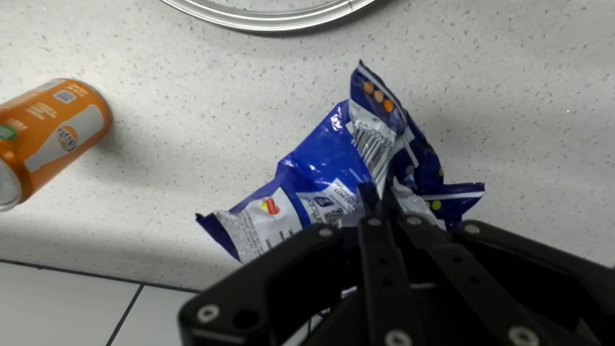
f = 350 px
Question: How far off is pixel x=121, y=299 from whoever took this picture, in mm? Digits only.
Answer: 404

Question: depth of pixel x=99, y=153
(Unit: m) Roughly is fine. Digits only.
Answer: 0.32

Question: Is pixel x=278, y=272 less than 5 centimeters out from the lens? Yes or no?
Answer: no

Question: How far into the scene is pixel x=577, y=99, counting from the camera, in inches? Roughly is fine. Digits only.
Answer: 11

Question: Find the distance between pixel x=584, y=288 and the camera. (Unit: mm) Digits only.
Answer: 91

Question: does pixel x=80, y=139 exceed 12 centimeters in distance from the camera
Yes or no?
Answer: yes

